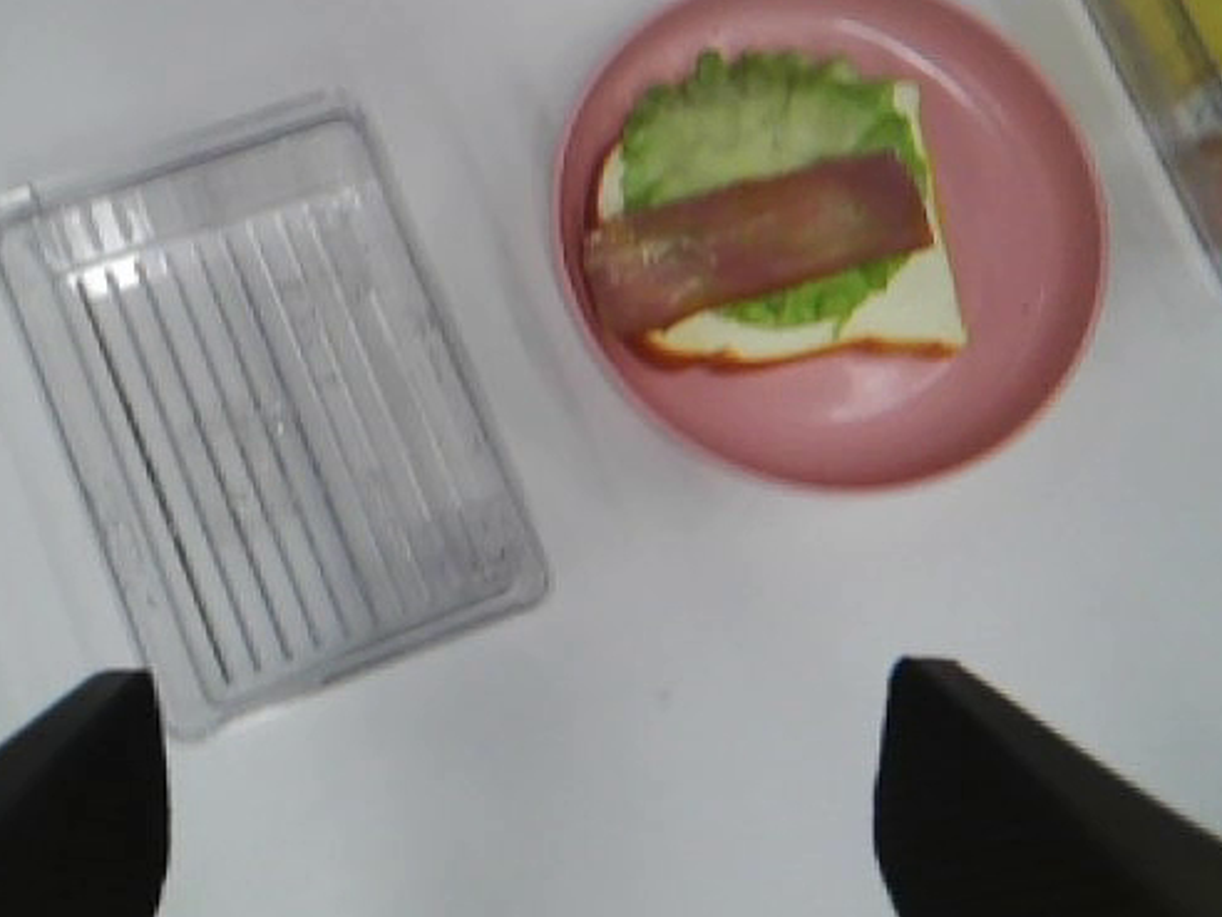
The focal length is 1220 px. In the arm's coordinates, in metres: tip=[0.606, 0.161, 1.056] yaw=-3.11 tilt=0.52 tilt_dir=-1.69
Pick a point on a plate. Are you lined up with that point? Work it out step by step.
Plate: pixel (1022, 287)
Spot straight below the gripper: (421, 645)
Gap right in the image ≈ 0.228 m
Gap up in the image ≈ 0.139 m
Image right, in the arm's axes = (cos(yaw), sin(yaw)) = (cos(-3.11), sin(-3.11)) = (-1.000, -0.032)
Image up, in the arm's axes = (-sin(yaw), cos(yaw)) = (0.032, -1.000)
Move = gap right × image right + gap up × image up = 0.228 × (-1.000, -0.032) + 0.139 × (0.032, -1.000) = (-0.224, -0.146) m
Target = tip + move = (0.606, 0.161) + (-0.224, -0.146) = (0.382, 0.015) m
Length of the move = √((-0.224)² + (-0.146)²) = 0.267 m
Lined up (within 0.02 m)? 0.267 ≥ 0.02, so no
